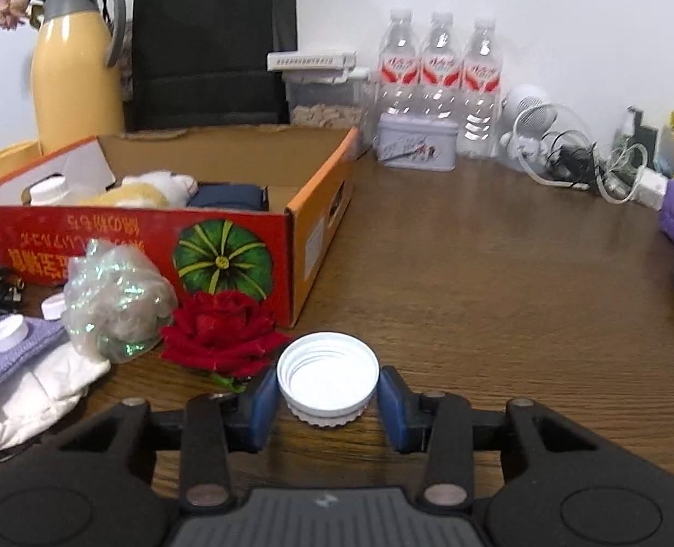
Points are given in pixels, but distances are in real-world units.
The point at column 149, row 394 and the point at column 447, row 34 sit about 0.600 m from each other.
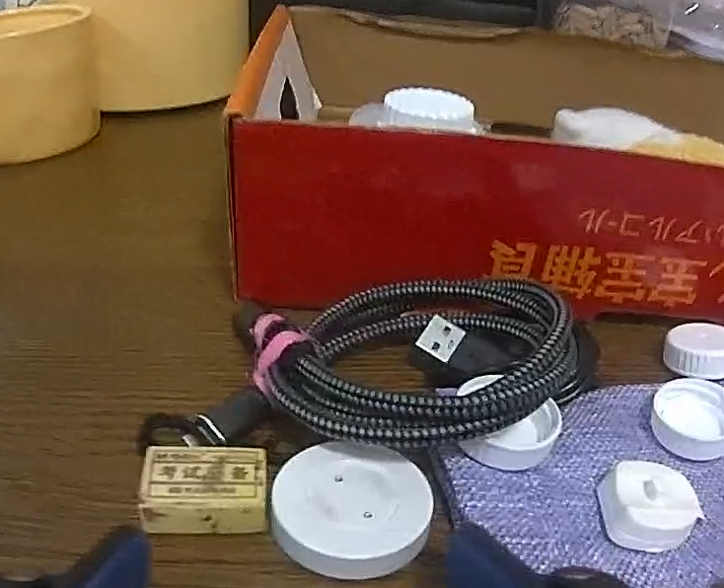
The point at column 345, row 364 and the point at column 640, row 395 sit about 0.098 m from each other.
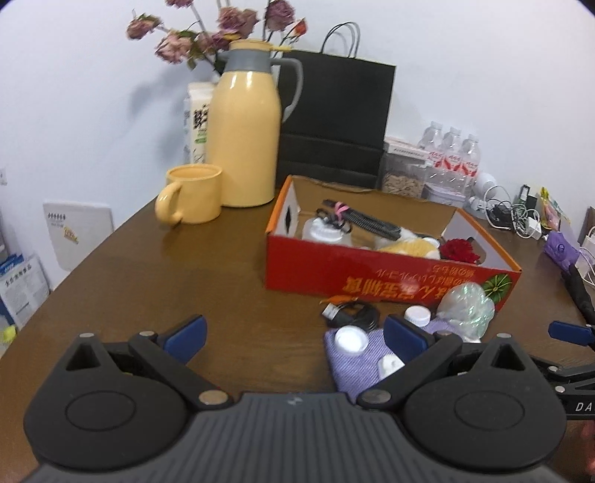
The point at column 465, row 294 and the point at column 297, row 315 sit about 0.182 m from each other.
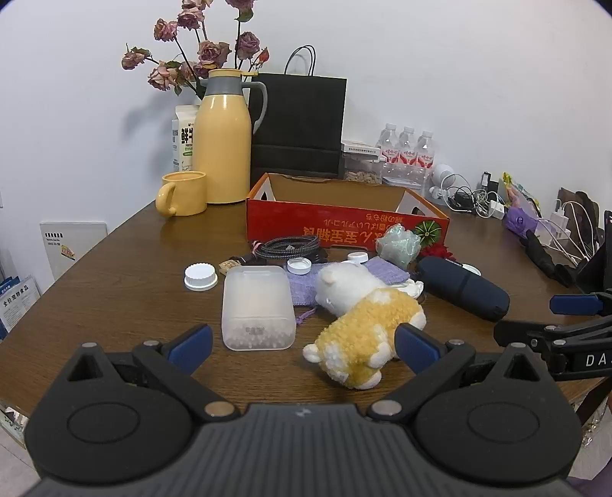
The point at column 448, row 277 and the point at column 489, row 124 sit about 0.824 m from each other.
